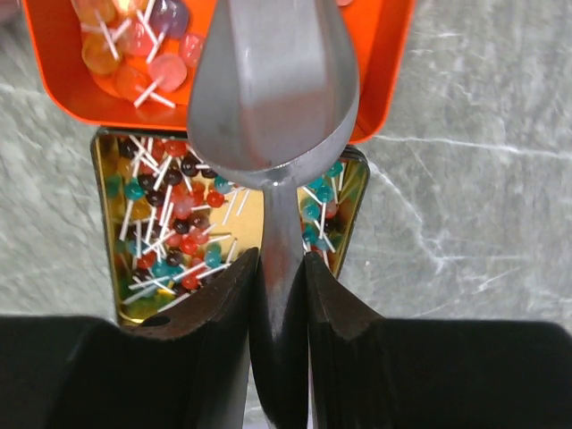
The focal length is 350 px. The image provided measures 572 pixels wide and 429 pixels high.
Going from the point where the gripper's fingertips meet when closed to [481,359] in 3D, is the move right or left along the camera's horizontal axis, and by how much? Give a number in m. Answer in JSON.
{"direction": "right", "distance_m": 0.022}

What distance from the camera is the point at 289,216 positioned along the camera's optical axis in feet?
0.428

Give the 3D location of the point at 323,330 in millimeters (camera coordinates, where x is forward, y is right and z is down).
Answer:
(66, 6, 22)

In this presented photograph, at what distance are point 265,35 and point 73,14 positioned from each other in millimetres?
125

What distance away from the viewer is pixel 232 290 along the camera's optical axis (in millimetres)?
98

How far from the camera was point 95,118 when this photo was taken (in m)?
0.187

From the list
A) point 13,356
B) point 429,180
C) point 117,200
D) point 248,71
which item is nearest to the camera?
point 13,356

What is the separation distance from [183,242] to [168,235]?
0.015m

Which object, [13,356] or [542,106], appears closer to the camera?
[13,356]

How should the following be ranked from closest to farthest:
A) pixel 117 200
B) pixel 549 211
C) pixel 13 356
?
1. pixel 13 356
2. pixel 117 200
3. pixel 549 211

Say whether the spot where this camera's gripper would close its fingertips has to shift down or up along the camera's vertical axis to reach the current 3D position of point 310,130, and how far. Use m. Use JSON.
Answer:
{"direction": "up", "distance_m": 0.052}

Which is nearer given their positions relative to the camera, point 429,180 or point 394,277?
point 429,180

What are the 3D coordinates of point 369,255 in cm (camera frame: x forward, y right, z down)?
(33.5, 7.3, 4.0)

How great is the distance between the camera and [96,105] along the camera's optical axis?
200 millimetres

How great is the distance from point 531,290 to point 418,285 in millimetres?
138

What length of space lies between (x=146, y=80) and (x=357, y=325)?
21.3cm

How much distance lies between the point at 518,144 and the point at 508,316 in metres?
0.228

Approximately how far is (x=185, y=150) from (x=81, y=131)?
0.247 ft

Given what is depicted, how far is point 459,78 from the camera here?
252mm

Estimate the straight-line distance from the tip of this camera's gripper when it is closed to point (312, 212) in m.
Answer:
0.136

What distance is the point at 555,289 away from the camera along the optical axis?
1.281 ft

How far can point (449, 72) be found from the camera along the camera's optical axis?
249 mm

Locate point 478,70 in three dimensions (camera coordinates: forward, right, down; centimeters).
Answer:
(25.0, 13.3, -10.2)

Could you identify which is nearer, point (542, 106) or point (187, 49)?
point (187, 49)

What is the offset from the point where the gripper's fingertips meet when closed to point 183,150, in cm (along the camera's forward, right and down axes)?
(9.2, -7.0, -6.1)

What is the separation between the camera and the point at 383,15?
211mm

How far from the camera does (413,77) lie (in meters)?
0.248
